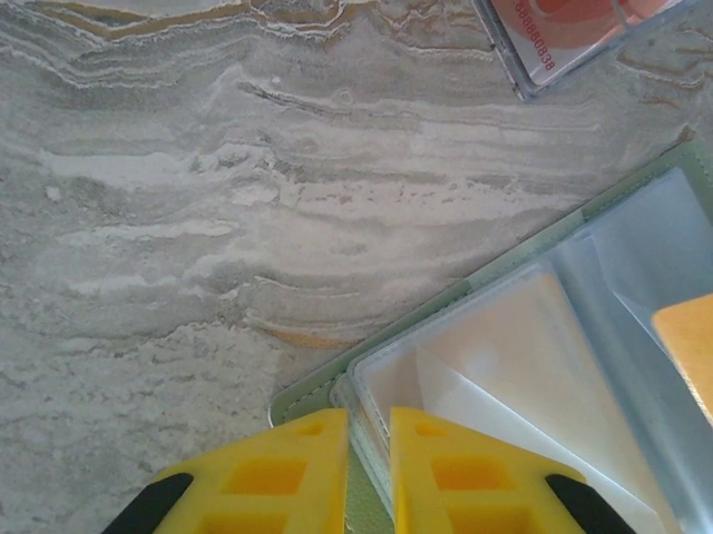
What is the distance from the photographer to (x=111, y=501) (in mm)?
84

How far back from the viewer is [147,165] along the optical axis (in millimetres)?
92

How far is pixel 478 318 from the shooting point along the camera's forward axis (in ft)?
0.358

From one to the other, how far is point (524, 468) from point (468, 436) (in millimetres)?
12

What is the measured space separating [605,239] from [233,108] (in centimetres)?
10.9

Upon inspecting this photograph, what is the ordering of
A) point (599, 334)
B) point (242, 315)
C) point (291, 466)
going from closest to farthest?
point (291, 466), point (242, 315), point (599, 334)

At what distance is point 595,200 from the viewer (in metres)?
0.131

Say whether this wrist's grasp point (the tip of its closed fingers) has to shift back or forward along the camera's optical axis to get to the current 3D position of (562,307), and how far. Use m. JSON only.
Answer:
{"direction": "forward", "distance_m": 0.025}

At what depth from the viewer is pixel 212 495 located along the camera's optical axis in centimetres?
5.8

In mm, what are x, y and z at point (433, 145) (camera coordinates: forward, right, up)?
(115, 19, 32)

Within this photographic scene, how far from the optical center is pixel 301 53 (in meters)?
0.106

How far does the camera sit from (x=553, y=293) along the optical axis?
4.65 inches

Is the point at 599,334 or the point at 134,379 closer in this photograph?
the point at 134,379

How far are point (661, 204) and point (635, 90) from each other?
0.038 metres

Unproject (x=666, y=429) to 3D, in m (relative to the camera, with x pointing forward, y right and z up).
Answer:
(0.123, 0.087, -0.046)

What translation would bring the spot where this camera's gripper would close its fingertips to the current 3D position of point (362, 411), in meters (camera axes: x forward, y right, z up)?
(0.005, -0.001, 0.003)

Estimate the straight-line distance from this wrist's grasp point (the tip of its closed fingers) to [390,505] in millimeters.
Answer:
20

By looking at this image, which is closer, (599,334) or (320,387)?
(320,387)

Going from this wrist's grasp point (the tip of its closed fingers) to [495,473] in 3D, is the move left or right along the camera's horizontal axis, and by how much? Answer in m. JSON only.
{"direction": "right", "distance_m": 0.019}

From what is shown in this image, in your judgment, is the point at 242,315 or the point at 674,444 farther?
the point at 674,444

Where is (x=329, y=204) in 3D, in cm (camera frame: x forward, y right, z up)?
(10.4, -0.8, 1.5)

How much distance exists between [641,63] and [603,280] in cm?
7.8

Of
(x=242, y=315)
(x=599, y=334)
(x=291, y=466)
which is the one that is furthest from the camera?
(x=599, y=334)

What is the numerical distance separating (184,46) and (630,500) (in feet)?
0.514

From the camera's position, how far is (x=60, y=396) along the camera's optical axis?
0.083 metres

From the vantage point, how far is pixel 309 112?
105mm

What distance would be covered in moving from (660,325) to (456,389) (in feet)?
0.156
